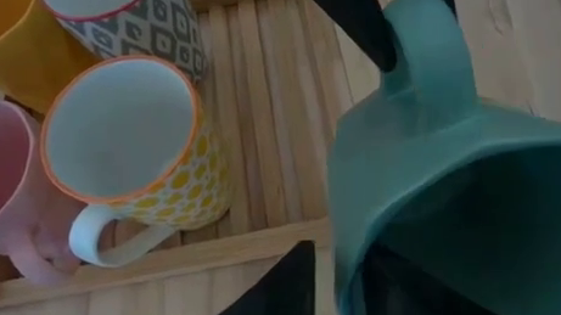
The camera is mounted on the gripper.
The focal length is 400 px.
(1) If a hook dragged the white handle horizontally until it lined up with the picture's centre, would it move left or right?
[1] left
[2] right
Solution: 2
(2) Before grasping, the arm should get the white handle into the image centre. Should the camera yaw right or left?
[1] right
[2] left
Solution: 2
